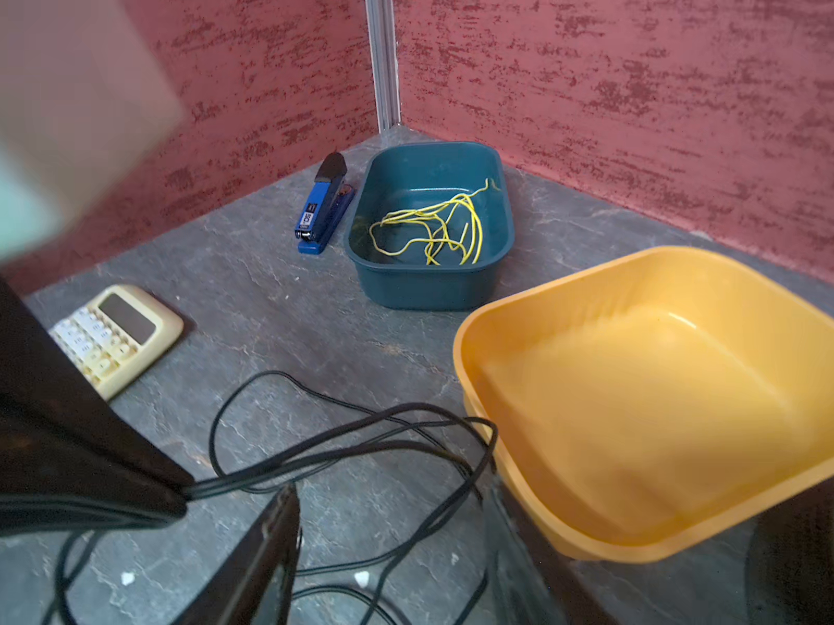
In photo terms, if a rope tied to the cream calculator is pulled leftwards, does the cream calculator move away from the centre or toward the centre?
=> away from the centre
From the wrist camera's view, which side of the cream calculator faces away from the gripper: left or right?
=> left
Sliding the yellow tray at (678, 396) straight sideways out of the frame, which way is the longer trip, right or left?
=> left
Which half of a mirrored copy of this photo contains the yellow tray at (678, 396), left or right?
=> left
